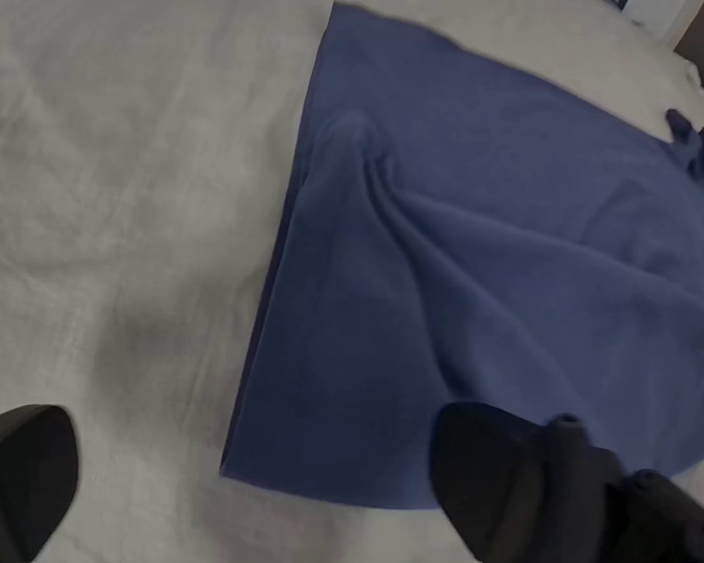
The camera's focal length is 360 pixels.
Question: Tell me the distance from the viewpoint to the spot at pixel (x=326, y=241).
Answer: 16.6 centimeters

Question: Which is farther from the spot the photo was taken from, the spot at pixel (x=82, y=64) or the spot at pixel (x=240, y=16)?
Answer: the spot at pixel (x=240, y=16)

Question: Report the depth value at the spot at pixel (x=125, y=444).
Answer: 11.5 centimeters

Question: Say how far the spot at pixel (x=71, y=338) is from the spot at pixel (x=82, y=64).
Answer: 19.0 centimeters

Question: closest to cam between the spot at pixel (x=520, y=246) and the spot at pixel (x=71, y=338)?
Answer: the spot at pixel (x=71, y=338)

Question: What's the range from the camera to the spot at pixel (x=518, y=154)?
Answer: 22.9 centimeters

